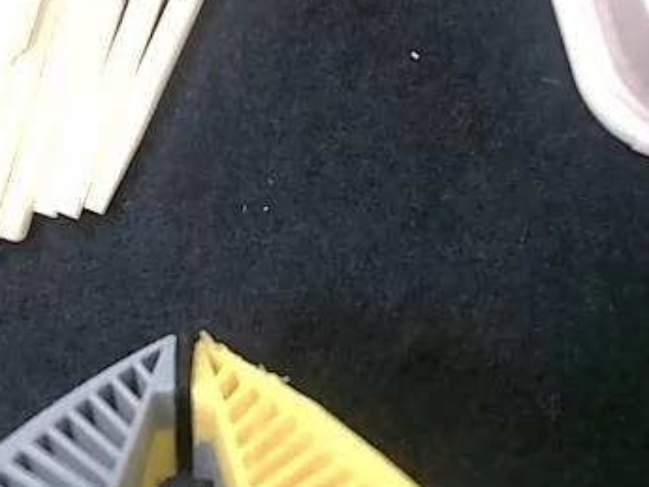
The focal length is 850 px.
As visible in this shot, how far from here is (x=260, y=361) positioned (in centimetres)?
14.6

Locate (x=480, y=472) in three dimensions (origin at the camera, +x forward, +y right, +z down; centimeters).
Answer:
(14.1, 2.5, 3.7)

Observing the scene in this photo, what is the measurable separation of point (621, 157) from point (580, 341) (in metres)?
0.031

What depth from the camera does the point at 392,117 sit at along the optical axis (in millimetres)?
152

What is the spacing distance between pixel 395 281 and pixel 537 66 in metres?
0.044

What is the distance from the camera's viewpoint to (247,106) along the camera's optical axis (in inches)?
6.04

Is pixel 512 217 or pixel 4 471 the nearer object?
pixel 4 471

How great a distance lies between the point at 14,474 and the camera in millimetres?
97

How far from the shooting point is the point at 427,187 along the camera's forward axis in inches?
5.87

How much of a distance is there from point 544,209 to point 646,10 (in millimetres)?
36

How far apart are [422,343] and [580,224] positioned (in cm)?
3.2

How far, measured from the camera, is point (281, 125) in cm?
15.2

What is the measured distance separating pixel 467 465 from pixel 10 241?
0.088 meters

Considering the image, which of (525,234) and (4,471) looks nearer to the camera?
(4,471)

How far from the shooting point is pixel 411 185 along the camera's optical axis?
14.9 cm

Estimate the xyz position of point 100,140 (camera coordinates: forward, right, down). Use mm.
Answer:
(151, -40, -19)

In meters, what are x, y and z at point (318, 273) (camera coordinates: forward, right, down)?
(0.147, -0.001, 0.005)

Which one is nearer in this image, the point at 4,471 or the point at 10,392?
the point at 4,471

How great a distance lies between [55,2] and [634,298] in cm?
11.3

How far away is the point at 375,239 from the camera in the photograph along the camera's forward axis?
0.486 ft

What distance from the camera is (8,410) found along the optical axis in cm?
14.6
